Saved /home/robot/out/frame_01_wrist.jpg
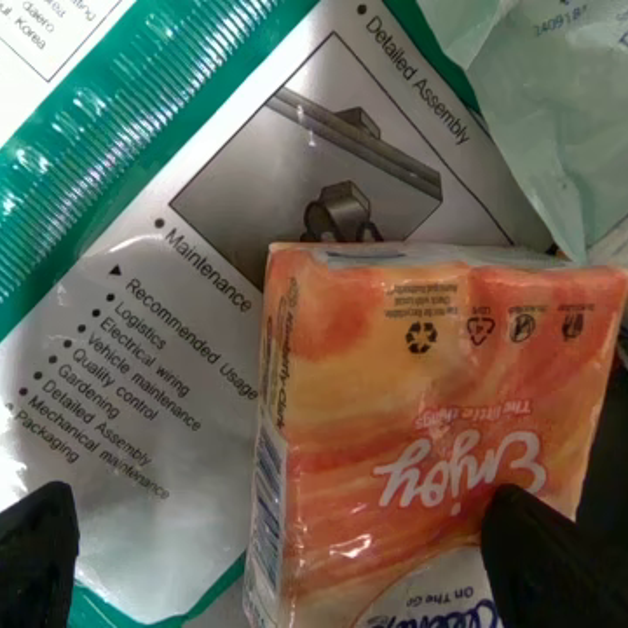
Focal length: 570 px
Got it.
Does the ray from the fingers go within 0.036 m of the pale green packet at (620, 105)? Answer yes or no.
No
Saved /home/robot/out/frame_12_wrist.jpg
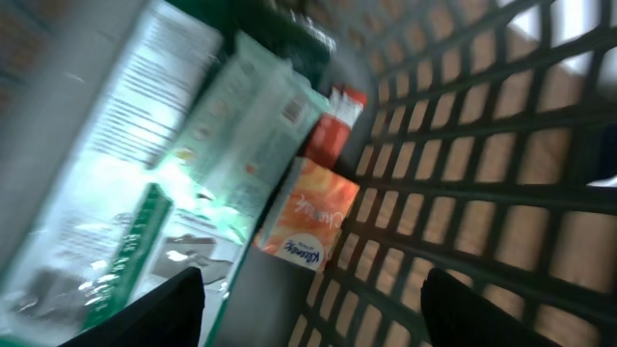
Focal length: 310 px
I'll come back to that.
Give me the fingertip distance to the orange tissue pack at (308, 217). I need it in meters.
Approx. 0.129 m
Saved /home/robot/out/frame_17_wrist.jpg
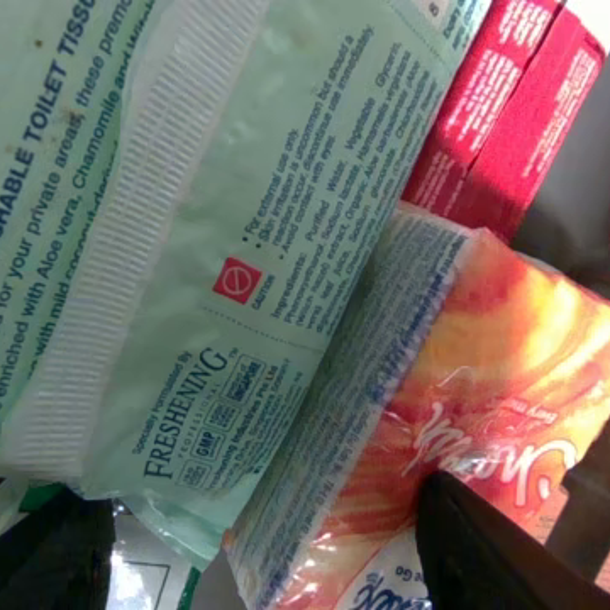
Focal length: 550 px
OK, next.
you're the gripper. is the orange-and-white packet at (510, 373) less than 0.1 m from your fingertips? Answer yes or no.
Yes
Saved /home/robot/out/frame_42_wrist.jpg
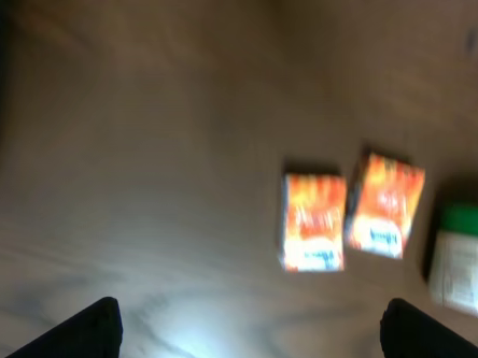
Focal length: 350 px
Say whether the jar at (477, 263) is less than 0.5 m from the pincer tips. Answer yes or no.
Yes
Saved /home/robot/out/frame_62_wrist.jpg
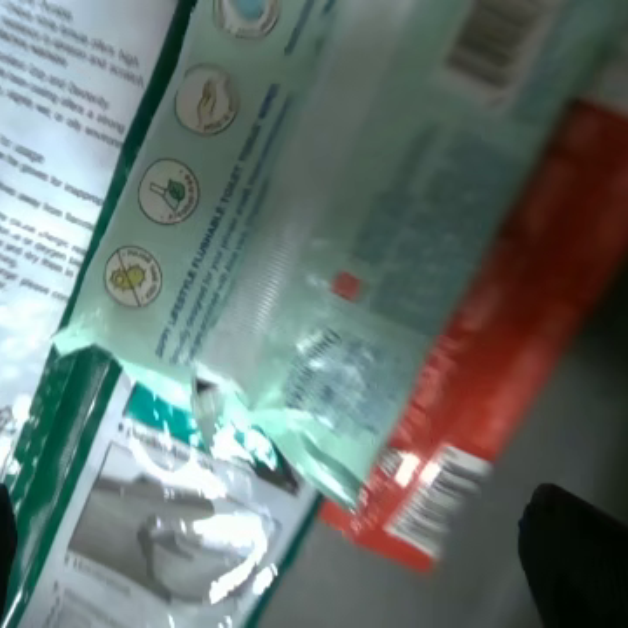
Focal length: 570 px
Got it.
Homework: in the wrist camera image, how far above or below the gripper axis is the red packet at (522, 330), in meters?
Up: 0.014 m
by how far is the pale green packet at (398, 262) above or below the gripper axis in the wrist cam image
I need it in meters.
Up: 0.032 m
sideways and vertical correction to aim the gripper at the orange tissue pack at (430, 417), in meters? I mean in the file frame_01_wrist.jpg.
Right: 0.023 m, then up: 0.024 m
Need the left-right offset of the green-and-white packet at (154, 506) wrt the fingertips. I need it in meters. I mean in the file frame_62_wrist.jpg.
Left: 0.029 m
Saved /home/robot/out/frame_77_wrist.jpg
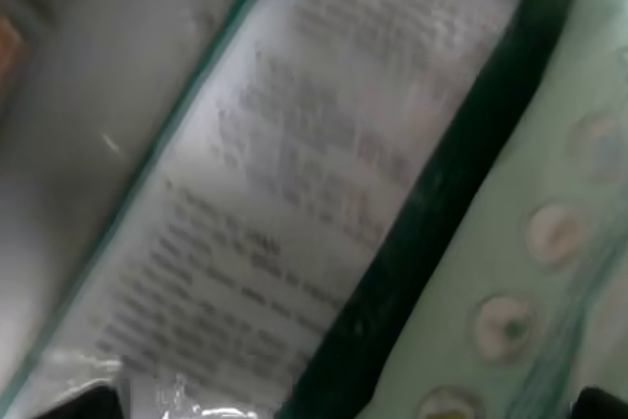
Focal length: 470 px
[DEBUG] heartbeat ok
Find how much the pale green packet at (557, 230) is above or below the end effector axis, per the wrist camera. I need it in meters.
Up: 0.030 m
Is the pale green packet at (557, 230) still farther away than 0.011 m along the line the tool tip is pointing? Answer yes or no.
Yes
